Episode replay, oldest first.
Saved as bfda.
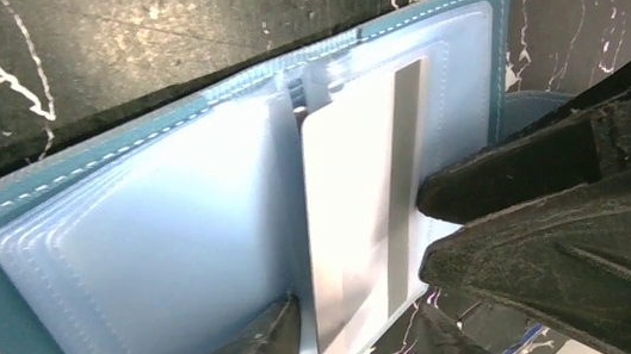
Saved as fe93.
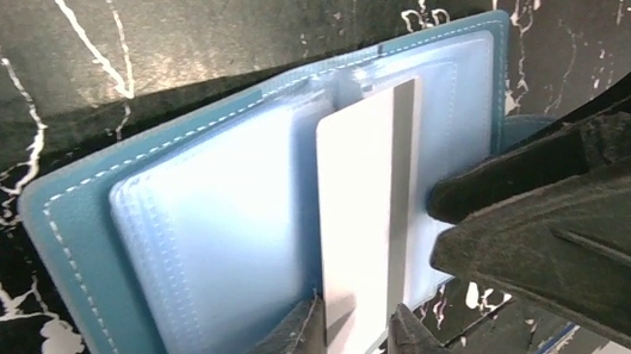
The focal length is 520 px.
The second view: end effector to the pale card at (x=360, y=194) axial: 2.7 cm
